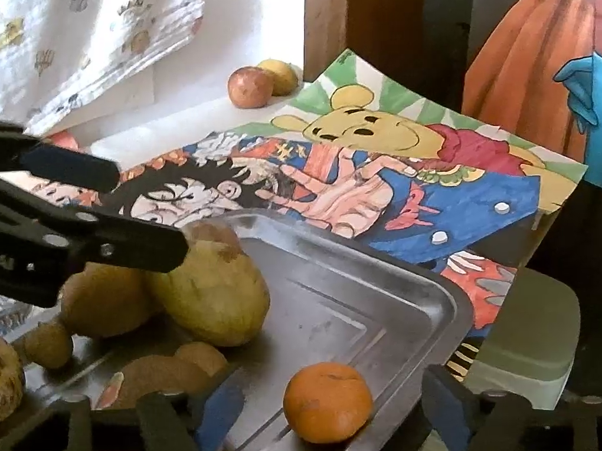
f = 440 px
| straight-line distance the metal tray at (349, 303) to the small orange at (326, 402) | 3.8 inches |
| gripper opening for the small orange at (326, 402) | 1.4 inches |
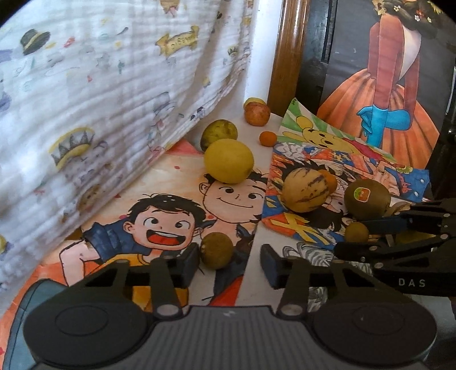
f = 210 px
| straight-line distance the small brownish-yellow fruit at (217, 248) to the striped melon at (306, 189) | 4.4 inches |
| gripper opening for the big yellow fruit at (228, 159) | 2.3 inches |
